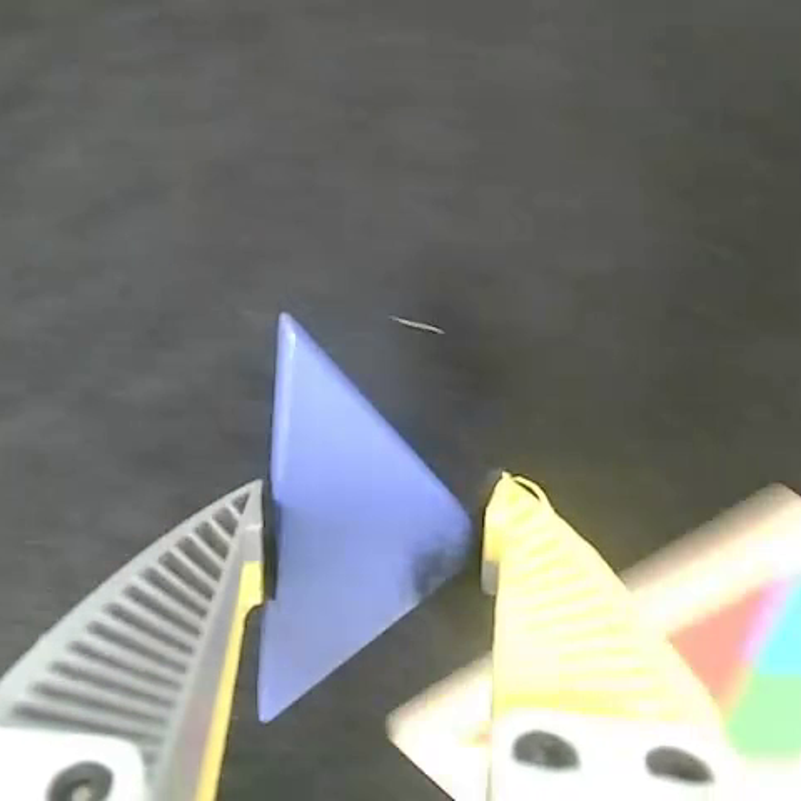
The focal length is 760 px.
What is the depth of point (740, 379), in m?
0.17
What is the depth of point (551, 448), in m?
0.17
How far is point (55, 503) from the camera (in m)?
0.17
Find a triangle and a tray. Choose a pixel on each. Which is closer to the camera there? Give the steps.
Triangle: at (346, 503), depth ~ 13.2 cm
Tray: at (713, 559), depth ~ 18.7 cm
Comparison: 13.2 < 18.7
Closer: triangle
